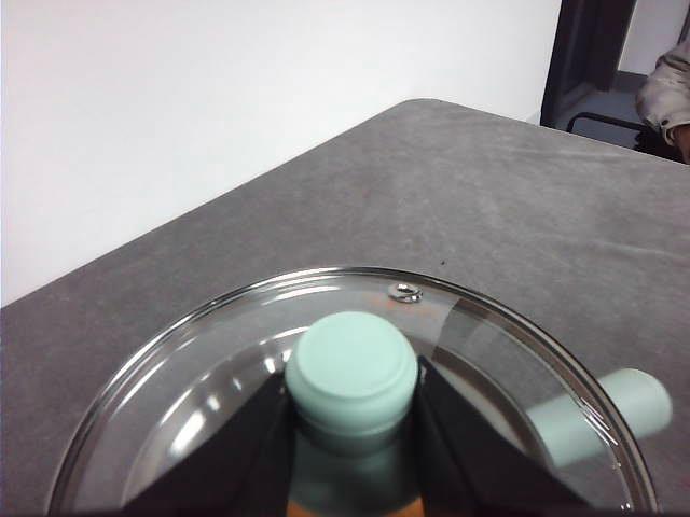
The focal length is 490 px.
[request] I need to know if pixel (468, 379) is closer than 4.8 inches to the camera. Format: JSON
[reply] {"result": false}
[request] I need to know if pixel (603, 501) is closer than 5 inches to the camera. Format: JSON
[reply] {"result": false}
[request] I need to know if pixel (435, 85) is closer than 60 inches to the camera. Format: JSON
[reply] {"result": true}
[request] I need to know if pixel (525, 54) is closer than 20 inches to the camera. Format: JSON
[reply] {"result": false}
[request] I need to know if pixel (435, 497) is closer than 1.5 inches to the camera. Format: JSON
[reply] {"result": false}
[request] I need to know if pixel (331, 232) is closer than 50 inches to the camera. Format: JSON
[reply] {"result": true}
